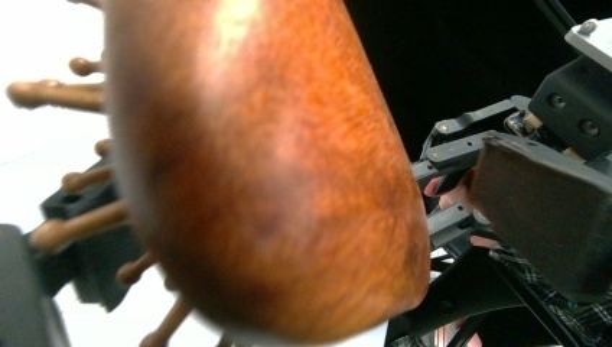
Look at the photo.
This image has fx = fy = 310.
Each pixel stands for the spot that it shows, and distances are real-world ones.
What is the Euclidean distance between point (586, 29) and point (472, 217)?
105 mm
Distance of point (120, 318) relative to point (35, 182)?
91 mm
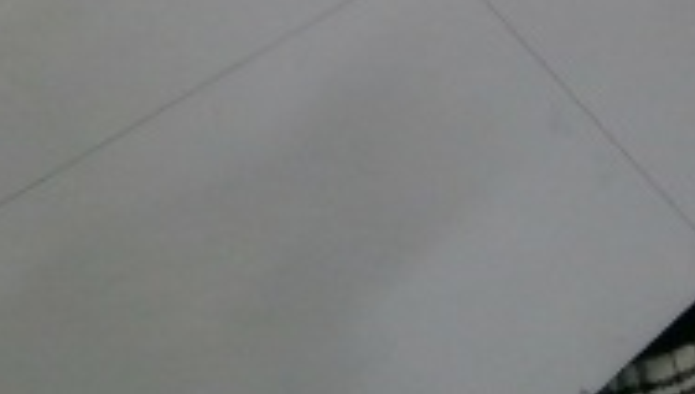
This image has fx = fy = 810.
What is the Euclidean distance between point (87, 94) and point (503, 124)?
101 mm
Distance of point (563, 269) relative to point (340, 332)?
55 mm
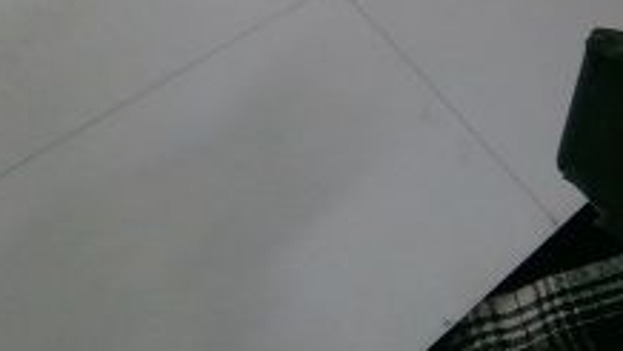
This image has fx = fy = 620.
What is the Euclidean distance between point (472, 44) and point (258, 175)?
93 mm
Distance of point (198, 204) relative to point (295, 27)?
71 mm
